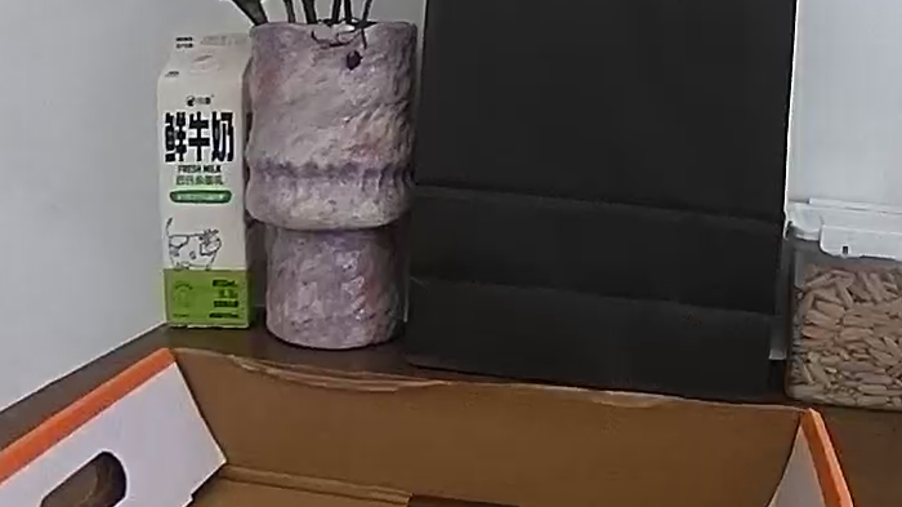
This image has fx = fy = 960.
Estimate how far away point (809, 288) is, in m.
0.610
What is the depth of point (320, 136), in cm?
64.8
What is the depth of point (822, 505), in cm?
36.2
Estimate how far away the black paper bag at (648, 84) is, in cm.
63.4
